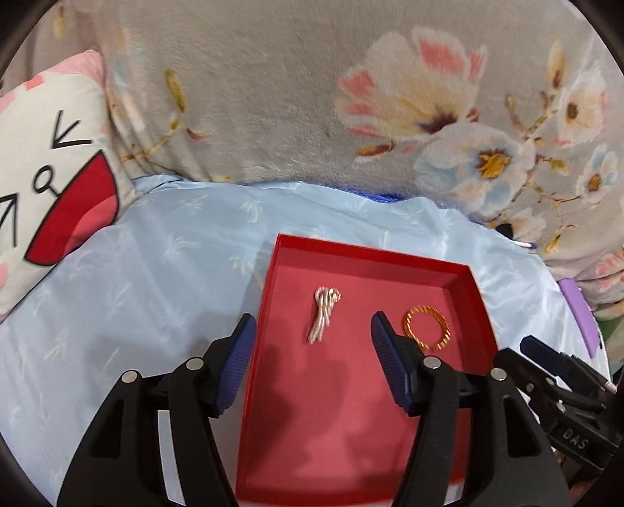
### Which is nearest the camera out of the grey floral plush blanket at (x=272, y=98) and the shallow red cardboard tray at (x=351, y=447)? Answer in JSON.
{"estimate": "shallow red cardboard tray"}

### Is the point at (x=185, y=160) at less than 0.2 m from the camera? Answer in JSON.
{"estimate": false}

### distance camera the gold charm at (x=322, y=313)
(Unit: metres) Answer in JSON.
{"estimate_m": 0.231}

